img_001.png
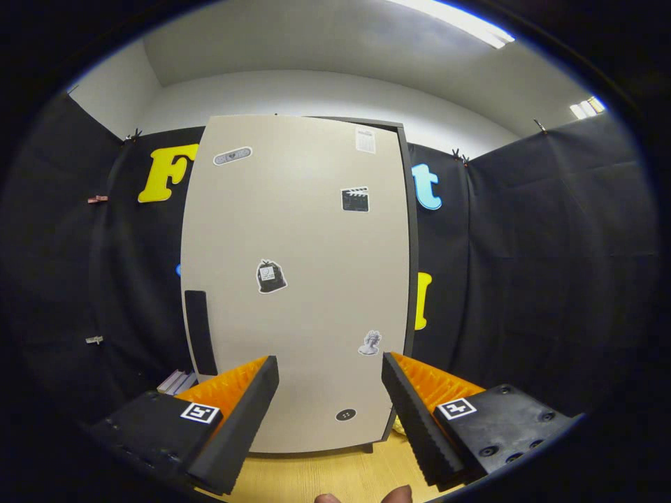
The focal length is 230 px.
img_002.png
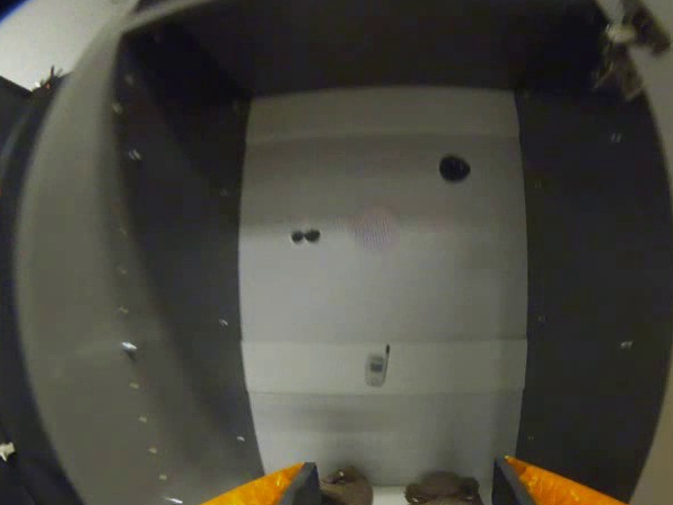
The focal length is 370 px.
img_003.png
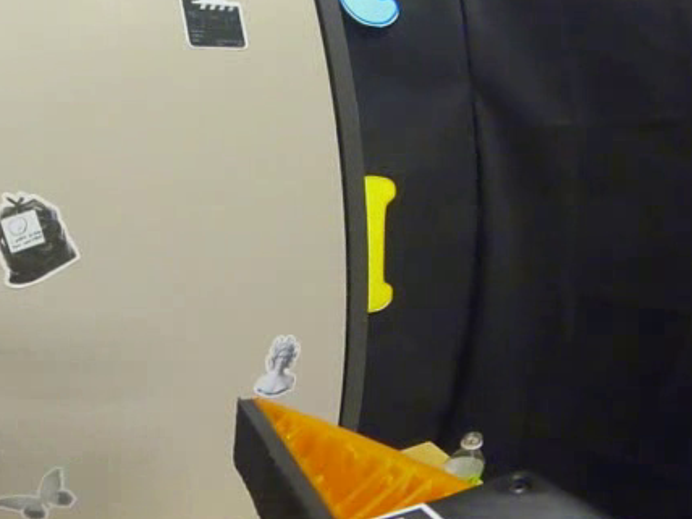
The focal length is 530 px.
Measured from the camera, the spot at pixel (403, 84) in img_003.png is 979 mm away.
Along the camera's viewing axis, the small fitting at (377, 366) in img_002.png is 406 mm out.
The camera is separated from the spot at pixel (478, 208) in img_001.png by 940 mm.
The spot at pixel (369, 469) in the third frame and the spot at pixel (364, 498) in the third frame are 12 mm apart.
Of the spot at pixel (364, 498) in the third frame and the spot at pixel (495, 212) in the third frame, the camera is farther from the spot at pixel (495, 212) in the third frame.
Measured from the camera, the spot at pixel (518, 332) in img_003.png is 1049 mm away.
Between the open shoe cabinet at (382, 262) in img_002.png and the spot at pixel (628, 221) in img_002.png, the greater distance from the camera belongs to the open shoe cabinet at (382, 262) in img_002.png.
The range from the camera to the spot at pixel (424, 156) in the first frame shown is 975 mm.
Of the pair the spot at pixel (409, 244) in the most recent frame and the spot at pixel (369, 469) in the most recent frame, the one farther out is the spot at pixel (409, 244) in the most recent frame.
